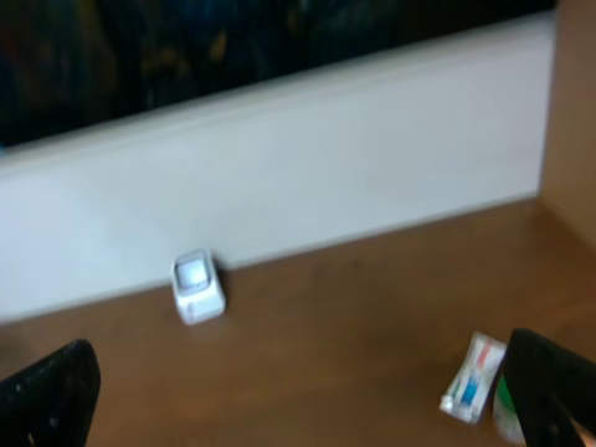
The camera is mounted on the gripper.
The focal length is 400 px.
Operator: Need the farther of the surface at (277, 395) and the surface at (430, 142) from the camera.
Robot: surface at (430, 142)
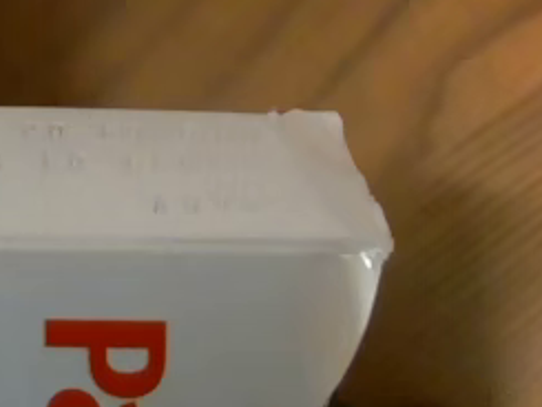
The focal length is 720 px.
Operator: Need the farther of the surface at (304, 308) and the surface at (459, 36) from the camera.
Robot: surface at (459, 36)
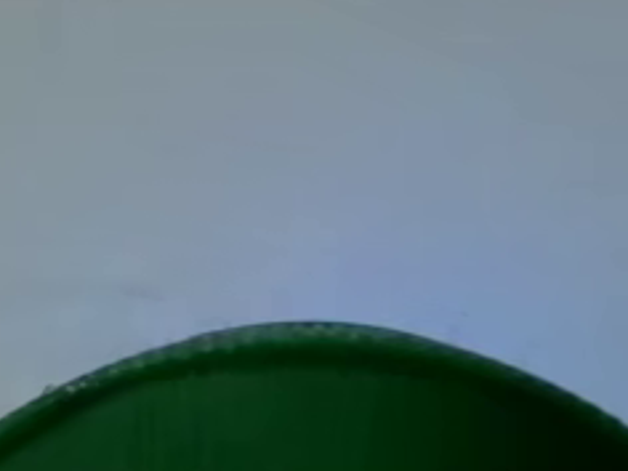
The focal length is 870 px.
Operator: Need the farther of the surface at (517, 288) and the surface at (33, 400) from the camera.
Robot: surface at (33, 400)
